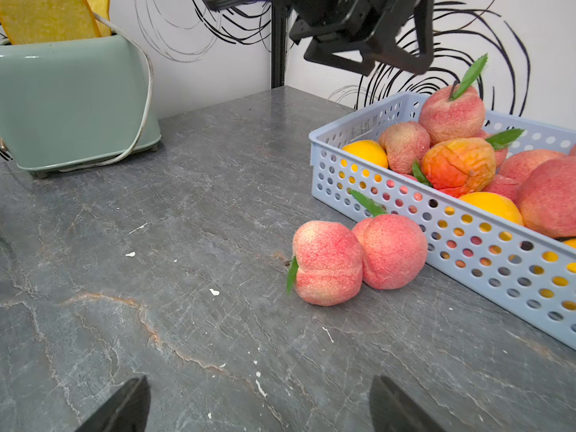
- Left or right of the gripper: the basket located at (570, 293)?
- Right!
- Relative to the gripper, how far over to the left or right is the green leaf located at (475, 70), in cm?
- Roughly 25.2cm right.
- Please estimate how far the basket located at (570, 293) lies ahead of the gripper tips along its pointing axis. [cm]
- 10.5cm or so.
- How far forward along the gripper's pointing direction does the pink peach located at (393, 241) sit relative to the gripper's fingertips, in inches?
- 5.8in in the pointing direction.
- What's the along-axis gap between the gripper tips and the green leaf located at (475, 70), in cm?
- About 30.3cm, forward only.
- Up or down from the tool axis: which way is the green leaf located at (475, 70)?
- You'd move up.
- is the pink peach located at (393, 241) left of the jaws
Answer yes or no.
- No.
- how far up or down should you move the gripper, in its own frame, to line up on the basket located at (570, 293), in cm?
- You'd move 4.0cm down.
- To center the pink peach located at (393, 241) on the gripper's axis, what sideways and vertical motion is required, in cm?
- Move 11.7cm right and 2.1cm down.
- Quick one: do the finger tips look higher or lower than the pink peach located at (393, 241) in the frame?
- The finger tips are lower in the frame.
